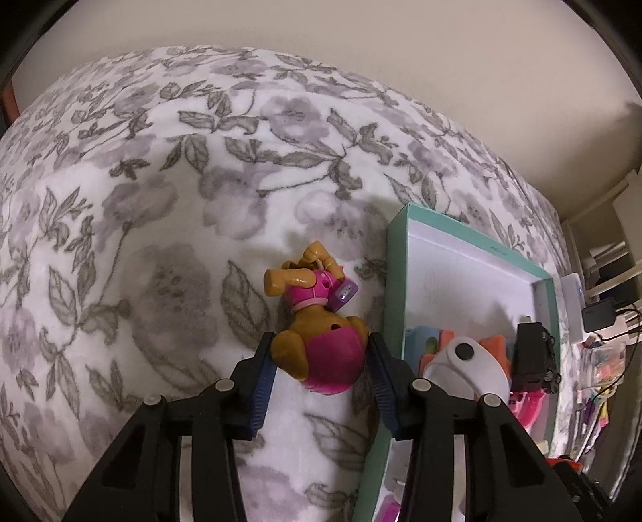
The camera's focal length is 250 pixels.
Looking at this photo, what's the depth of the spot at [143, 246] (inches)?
I'd say 5.1 inches.

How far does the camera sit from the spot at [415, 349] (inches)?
5.2 inches or so.

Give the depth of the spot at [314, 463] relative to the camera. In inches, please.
Approximately 4.5 inches.

